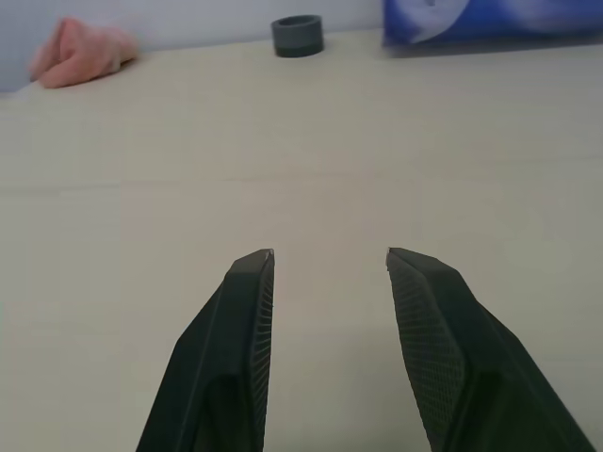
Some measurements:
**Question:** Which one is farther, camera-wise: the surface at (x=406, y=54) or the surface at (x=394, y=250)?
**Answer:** The surface at (x=406, y=54)

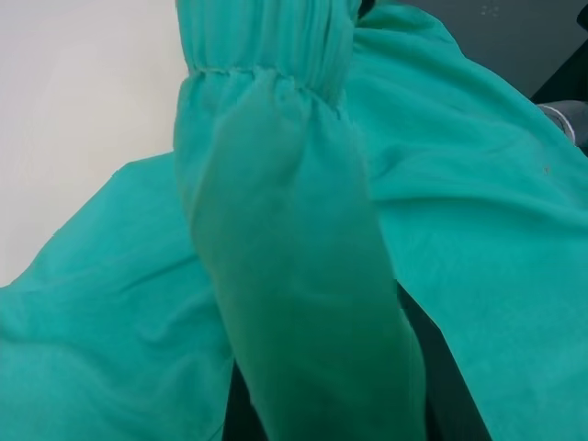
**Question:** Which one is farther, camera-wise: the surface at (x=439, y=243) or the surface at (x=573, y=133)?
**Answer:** The surface at (x=573, y=133)

